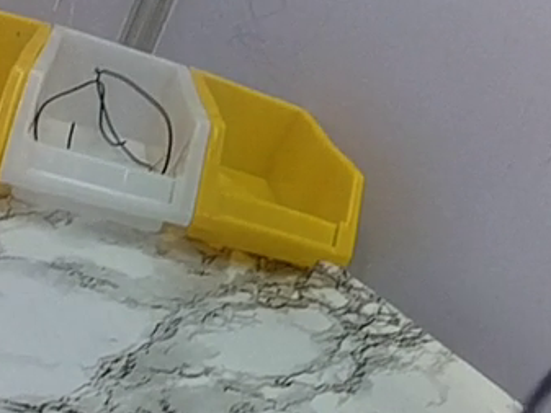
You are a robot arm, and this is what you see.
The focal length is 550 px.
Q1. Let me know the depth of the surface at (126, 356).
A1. 0.252 m

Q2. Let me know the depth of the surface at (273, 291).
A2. 0.363 m

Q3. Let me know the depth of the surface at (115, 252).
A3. 0.324 m

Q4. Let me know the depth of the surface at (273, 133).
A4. 0.507 m

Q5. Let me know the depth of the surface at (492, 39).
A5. 0.412 m

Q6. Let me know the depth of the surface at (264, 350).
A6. 0.302 m

